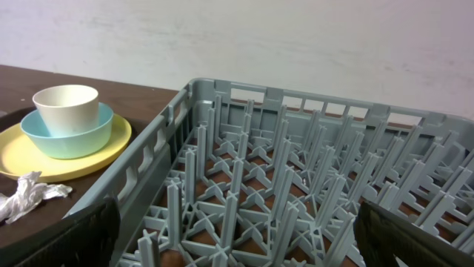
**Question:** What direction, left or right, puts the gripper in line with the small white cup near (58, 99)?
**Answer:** left

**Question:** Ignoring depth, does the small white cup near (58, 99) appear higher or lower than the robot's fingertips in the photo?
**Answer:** higher

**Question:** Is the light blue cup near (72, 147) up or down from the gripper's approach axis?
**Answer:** down

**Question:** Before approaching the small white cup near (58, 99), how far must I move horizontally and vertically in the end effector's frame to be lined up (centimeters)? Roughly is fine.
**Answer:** 26 cm left and 3 cm down

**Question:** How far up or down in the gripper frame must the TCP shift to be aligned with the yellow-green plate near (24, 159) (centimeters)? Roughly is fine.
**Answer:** 10 cm down

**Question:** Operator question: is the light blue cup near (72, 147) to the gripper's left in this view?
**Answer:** yep

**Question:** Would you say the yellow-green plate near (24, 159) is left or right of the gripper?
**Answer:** left

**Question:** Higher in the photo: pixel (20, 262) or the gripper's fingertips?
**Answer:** the gripper's fingertips

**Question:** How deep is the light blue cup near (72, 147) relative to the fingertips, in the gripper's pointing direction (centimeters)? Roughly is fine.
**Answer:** 22 cm

